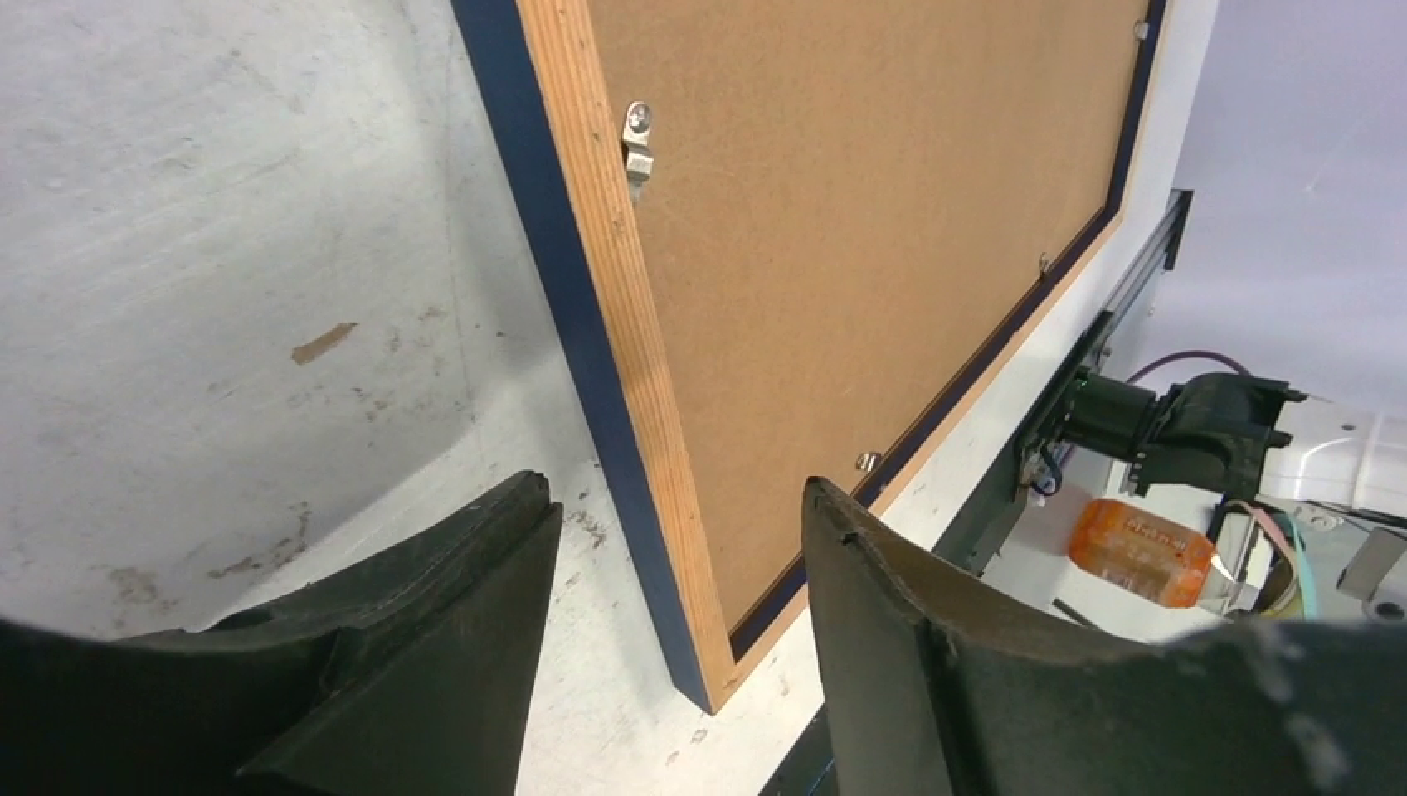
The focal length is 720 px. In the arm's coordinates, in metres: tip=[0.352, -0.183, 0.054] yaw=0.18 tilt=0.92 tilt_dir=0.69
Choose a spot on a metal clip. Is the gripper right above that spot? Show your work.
Metal clip: at (637, 153)
Spot straight below the gripper: (539, 417)
Gap right in the picture ~ 0.025 m
Gap up in the picture ~ 0.060 m
Picture right, in the arm's axes = (cos(yaw), sin(yaw)) = (cos(0.18), sin(0.18)) = (0.984, 0.179)
Picture up, in the arm's axes = (-sin(yaw), cos(yaw)) = (-0.179, 0.984)
Move = gap right * picture right + gap up * picture up = 0.025 * (0.984, 0.179) + 0.060 * (-0.179, 0.984) = (0.014, 0.064) m
Goal = tip + move = (0.352, -0.183) + (0.014, 0.064) = (0.366, -0.119) m
Length of the move = sqrt(0.014**2 + 0.064**2) = 0.066 m
Lined up (within 0.02 m)? 0.066 >= 0.02, so no
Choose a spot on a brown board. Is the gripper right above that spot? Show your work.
Brown board: at (891, 141)
Spot straight below the gripper: (539, 417)
Gap right in the picture ~ 0.145 m
Gap up in the picture ~ 0.051 m
Picture right, in the arm's axes = (cos(yaw), sin(yaw)) = (cos(0.18), sin(0.18)) = (0.984, 0.179)
Picture up, in the arm's axes = (-sin(yaw), cos(yaw)) = (-0.179, 0.984)
Move = gap right * picture right + gap up * picture up = 0.145 * (0.984, 0.179) + 0.051 * (-0.179, 0.984) = (0.134, 0.076) m
Goal = tip + move = (0.352, -0.183) + (0.134, 0.076) = (0.486, -0.107) m
Length of the move = sqrt(0.134**2 + 0.076**2) = 0.154 m
Lined up (within 0.02 m)? 0.154 >= 0.02, so no
